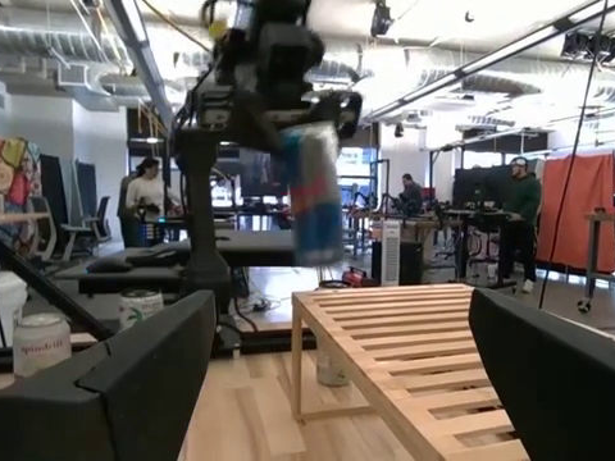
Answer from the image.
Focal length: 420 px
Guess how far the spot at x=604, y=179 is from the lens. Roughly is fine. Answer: 15 feet
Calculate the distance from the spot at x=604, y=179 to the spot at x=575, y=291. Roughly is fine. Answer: 4 feet
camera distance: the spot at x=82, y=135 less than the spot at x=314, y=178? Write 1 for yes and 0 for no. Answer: 0
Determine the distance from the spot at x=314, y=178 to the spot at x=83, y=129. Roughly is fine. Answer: 19 feet
